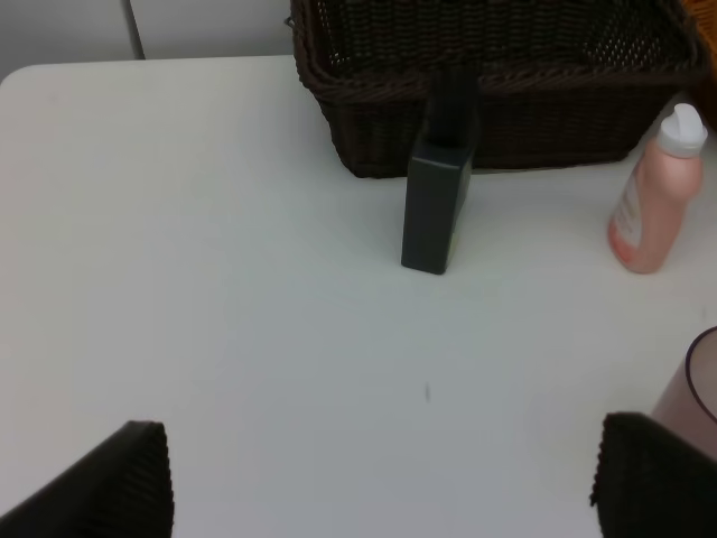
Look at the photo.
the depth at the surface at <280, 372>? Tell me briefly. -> The surface at <280, 372> sits about 43 centimetres away.
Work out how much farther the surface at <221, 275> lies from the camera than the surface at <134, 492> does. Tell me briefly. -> It's 39 centimetres farther away.
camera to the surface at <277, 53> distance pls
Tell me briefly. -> About 68 centimetres from the camera.
